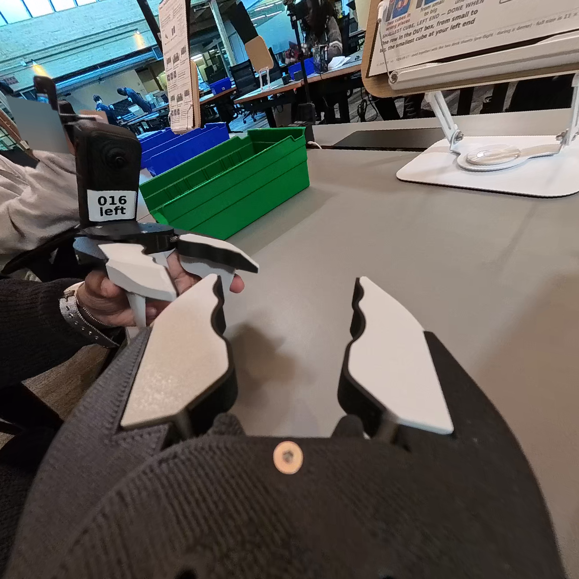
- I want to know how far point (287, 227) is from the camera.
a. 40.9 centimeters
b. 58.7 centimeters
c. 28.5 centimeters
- a.
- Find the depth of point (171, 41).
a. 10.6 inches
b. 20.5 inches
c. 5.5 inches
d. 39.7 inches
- d.
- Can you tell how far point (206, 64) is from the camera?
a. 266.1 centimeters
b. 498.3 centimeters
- b.
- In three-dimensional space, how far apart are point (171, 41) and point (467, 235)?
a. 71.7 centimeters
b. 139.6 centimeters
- b.
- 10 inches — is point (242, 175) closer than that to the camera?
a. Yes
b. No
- b.
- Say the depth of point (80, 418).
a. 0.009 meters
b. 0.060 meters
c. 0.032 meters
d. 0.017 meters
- b.
